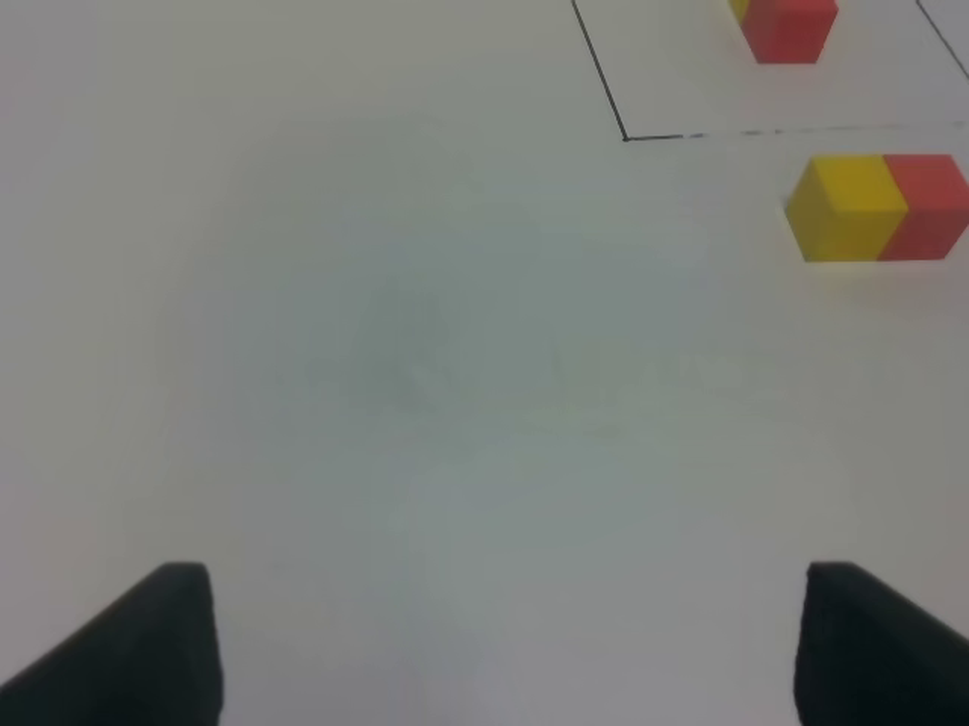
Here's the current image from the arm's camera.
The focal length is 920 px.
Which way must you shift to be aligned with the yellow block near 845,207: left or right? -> right
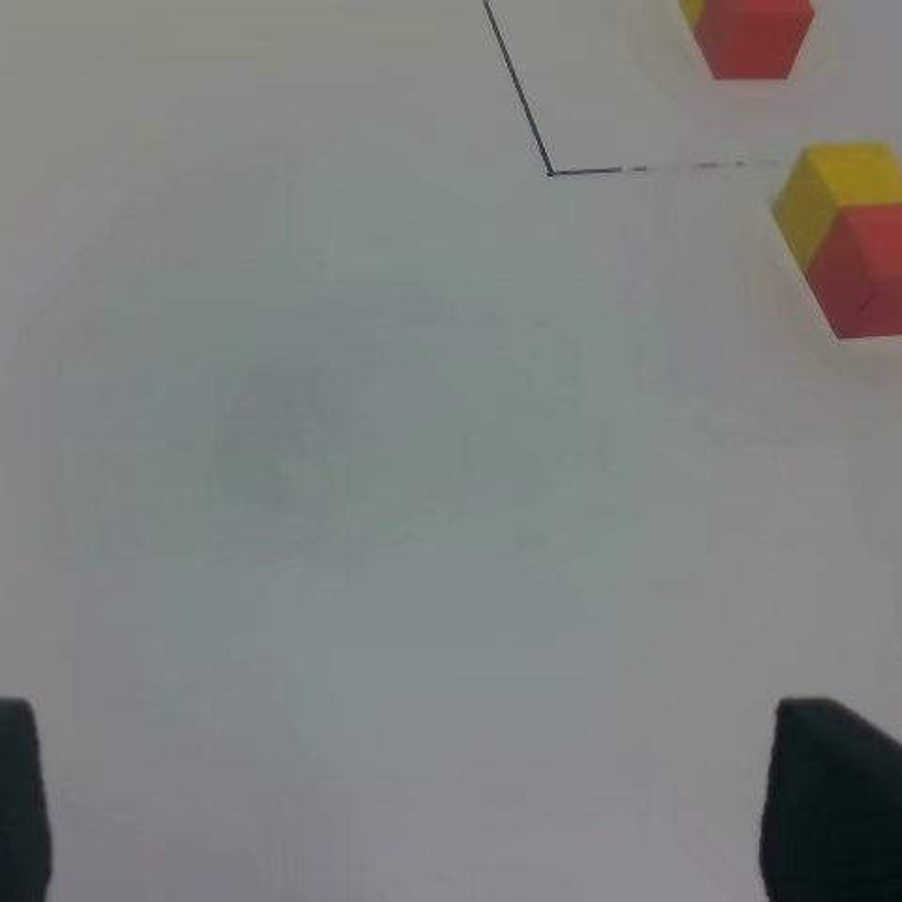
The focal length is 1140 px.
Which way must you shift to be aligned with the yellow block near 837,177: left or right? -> right
